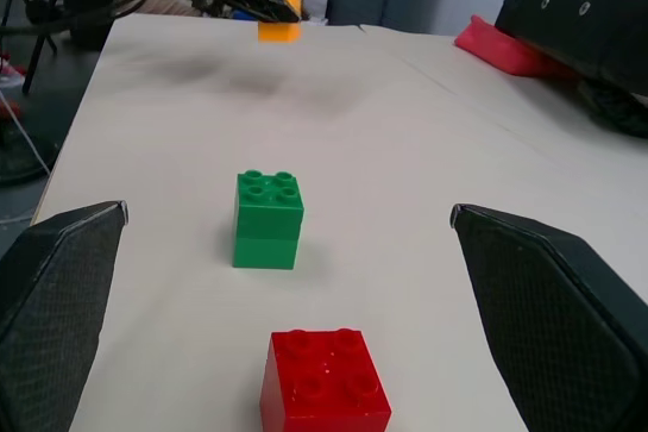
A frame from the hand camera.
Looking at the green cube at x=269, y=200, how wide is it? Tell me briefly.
From the image, the width of the green cube at x=269, y=200 is estimated at 3.2 cm.
